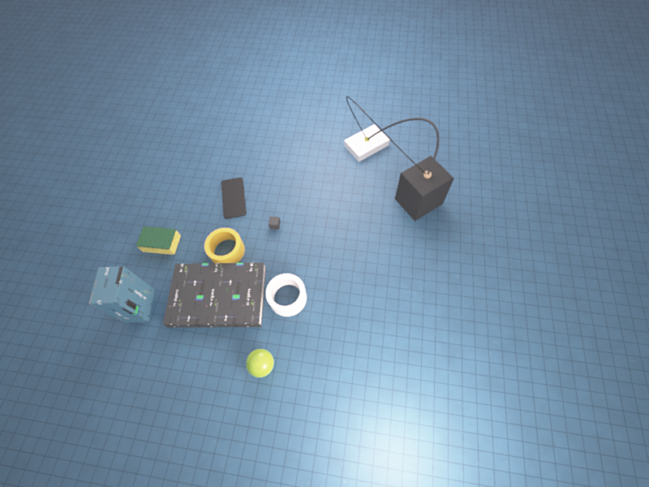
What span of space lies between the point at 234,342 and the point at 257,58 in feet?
3.594

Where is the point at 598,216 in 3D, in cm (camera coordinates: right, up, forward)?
(78.6, 7.8, 106.3)

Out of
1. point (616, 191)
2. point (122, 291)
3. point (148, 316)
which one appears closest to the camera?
point (122, 291)

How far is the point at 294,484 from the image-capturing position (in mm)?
798

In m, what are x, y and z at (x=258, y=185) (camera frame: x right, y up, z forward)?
(-0.208, 0.182, 1.165)

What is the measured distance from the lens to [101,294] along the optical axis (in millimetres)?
845

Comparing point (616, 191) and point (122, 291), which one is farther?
point (616, 191)

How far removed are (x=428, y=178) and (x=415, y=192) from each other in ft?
0.174

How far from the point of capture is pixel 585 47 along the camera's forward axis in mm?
1390

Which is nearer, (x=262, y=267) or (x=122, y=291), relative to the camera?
(x=122, y=291)

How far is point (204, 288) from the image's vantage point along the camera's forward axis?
0.982m

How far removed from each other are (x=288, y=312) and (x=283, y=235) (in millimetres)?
242

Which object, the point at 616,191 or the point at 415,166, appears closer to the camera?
the point at 415,166

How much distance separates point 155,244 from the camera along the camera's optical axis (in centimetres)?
103.9

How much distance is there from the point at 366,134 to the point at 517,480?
992mm

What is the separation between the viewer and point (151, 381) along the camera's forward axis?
909mm

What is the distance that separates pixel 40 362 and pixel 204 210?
0.568 meters

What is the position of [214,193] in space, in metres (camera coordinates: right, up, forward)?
(-0.344, 0.156, 1.158)

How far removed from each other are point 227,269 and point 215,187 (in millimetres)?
305

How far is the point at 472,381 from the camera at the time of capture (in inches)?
34.51

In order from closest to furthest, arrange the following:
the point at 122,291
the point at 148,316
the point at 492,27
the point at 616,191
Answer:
the point at 122,291 < the point at 148,316 < the point at 616,191 < the point at 492,27

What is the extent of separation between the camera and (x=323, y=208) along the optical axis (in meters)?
1.116

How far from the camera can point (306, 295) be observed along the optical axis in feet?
3.227
